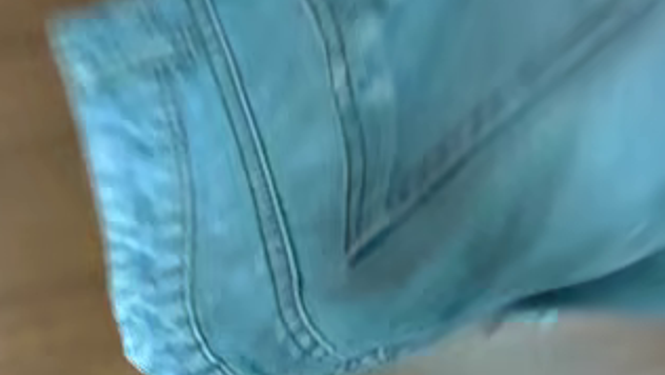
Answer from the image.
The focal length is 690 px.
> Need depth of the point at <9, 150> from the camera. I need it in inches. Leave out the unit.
10.7
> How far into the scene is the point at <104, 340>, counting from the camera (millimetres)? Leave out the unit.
277
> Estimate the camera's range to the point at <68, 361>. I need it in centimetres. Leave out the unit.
27.0
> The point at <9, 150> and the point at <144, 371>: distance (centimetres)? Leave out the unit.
10.7
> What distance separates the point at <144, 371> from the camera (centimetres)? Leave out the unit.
28.2
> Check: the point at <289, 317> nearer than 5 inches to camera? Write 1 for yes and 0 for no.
0
